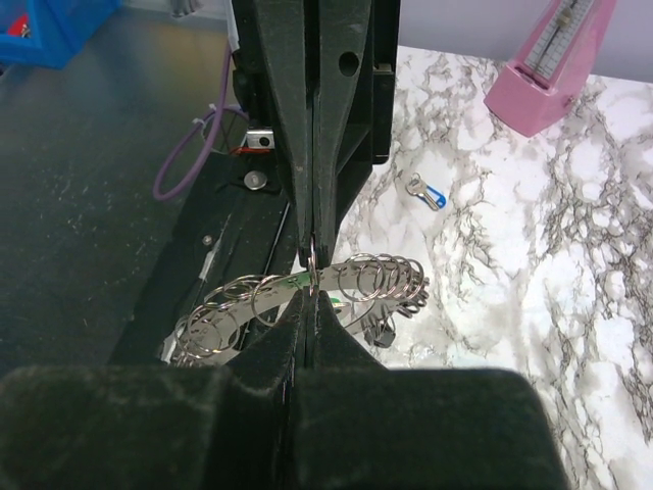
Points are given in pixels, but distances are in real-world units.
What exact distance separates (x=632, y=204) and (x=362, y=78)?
1.648ft

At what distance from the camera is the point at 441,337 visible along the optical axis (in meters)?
0.424

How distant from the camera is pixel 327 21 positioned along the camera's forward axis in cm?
15.6

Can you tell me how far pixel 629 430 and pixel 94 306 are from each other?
0.559m

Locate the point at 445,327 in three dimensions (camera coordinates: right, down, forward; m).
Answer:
(0.125, 0.086, 0.429)

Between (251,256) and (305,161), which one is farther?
(251,256)

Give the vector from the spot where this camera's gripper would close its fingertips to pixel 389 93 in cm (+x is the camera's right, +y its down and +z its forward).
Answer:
(3.5, -9.4, 4.4)

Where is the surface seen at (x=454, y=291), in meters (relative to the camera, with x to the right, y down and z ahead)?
(0.141, 0.050, 0.450)

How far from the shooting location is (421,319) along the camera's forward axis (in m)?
0.433

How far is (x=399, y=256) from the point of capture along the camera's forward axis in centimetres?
47.1

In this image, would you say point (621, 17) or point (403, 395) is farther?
point (621, 17)

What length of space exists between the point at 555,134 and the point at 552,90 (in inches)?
3.01

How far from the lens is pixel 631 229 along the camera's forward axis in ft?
1.613

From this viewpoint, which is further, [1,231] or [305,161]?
[1,231]

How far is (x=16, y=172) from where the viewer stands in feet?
1.745

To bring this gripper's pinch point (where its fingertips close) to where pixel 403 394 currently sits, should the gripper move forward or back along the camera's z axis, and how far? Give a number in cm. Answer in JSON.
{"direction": "back", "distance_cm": 11.7}

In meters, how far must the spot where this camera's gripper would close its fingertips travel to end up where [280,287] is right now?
0.025

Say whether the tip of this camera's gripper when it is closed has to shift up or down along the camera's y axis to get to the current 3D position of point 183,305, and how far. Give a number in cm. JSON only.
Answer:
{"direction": "down", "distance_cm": 4.4}

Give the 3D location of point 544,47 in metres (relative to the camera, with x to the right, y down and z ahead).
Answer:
(0.275, -0.255, 0.506)

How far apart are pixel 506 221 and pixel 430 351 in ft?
0.656

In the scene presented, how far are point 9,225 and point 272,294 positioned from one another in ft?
1.609

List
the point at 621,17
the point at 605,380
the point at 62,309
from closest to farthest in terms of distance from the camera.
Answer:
the point at 605,380 → the point at 62,309 → the point at 621,17

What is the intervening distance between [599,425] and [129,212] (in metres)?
0.566

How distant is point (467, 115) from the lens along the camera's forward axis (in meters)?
0.588

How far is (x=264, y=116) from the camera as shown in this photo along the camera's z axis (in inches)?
8.37

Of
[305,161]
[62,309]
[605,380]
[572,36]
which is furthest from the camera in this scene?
[572,36]

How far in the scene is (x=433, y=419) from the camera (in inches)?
1.23
